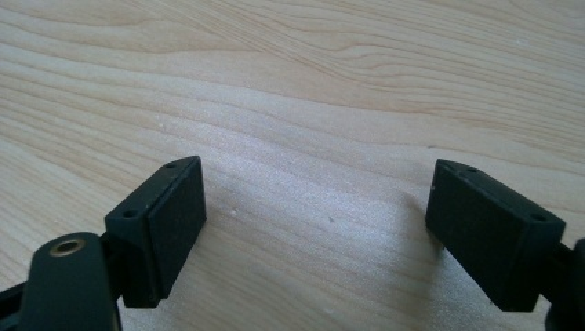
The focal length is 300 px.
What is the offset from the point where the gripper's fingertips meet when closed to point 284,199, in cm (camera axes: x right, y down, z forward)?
(-1.2, 0.7, 0.5)

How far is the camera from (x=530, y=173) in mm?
125

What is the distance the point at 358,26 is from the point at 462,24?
0.194 feet

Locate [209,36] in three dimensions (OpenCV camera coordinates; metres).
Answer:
(-0.043, -0.067, 0.157)

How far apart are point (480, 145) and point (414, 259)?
0.202ft

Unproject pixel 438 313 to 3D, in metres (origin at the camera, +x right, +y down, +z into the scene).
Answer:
(0.049, 0.050, 0.101)

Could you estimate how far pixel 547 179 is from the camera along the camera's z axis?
124 millimetres

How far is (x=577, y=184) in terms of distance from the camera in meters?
0.123

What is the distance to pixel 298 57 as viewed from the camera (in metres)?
0.151

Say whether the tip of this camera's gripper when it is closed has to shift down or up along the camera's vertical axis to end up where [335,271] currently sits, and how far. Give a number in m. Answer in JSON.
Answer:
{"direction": "down", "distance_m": 0.031}

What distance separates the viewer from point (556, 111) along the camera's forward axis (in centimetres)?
14.0

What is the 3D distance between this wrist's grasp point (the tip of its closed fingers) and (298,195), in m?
0.010

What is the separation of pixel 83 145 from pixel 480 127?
0.174 m

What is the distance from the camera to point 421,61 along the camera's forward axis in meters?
0.152

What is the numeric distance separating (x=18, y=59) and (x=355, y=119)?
16.6 cm

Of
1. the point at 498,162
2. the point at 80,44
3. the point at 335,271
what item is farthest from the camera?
the point at 80,44

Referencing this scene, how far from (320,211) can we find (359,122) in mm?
46

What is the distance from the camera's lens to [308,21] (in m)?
0.163

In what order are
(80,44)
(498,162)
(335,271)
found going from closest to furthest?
(335,271)
(498,162)
(80,44)

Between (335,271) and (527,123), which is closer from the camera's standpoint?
(335,271)

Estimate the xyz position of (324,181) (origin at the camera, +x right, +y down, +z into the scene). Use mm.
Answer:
(13, 7, 121)

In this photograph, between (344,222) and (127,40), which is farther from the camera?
(127,40)

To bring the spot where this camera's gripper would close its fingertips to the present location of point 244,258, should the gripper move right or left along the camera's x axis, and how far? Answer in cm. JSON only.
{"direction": "left", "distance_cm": 2.6}

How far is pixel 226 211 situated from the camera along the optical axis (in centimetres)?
11.5

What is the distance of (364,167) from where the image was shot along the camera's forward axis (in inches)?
4.90

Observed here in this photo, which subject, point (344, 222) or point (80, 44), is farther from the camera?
point (80, 44)

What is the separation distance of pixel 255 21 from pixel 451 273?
0.151 meters
